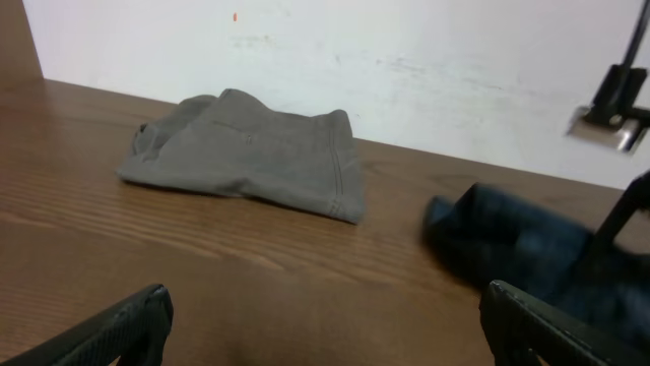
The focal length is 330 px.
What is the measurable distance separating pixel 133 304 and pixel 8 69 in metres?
0.699

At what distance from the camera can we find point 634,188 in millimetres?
207

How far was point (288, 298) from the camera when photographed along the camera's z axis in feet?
0.960

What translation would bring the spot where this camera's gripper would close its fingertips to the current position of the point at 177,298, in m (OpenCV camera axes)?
(-0.124, 0.061, 0.177)

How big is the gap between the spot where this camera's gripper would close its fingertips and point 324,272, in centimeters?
23.6

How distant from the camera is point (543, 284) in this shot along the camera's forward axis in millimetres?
272

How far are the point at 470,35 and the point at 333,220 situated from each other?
361 millimetres

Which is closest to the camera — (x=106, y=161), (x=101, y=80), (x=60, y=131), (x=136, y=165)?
(x=136, y=165)

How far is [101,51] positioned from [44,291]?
1.535ft

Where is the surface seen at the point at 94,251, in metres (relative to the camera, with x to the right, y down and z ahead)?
(-0.210, 0.061, 0.295)

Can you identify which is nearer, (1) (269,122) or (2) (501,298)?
(2) (501,298)

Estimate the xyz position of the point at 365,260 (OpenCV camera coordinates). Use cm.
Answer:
(4.0, 8.1, 34.9)

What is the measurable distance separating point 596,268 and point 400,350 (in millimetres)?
157

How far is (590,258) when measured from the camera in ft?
0.788

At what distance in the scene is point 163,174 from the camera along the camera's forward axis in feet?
1.212

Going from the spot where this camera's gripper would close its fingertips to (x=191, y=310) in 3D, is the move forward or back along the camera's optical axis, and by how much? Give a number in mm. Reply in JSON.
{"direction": "forward", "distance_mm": 170}

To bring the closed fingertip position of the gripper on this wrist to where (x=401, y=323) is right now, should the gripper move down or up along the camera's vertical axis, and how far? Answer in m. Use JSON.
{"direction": "down", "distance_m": 0.090}

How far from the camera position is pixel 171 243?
0.322 m

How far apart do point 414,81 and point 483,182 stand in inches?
8.04

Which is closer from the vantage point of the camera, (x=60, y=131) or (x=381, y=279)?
(x=381, y=279)

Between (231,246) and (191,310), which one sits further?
(231,246)

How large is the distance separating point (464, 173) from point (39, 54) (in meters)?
0.769

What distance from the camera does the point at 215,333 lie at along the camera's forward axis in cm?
25.3

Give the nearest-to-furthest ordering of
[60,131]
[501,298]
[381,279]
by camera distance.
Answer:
[501,298] < [381,279] < [60,131]

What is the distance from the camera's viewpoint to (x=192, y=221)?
1.160ft

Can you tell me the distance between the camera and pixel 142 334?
0.081 m

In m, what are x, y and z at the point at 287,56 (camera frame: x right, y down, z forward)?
(-0.065, -0.209, 0.541)
